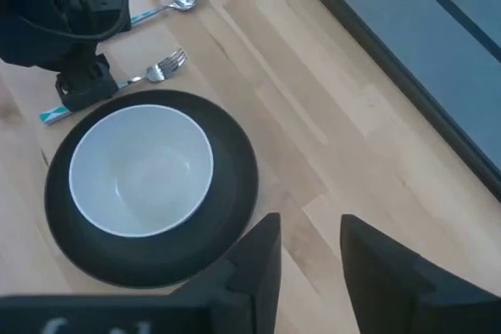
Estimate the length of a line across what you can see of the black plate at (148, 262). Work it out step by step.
Real size: about 24.6 cm
Edges: (65, 252), (236, 124)
Size in pixels = sqrt((236 - 65)^2 + (252 - 124)^2) = 214 px
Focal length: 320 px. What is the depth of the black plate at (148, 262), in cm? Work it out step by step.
Depth = focal length * real size / size in pixels = 320 * 24.6 / 214 = 36.8 cm
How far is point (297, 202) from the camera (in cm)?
43.2
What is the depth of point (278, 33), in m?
0.520
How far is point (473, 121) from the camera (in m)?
1.490
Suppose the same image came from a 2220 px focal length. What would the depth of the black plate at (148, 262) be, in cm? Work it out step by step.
Depth = focal length * real size / size in pixels = 2220 * 24.6 / 214 = 255.2 cm
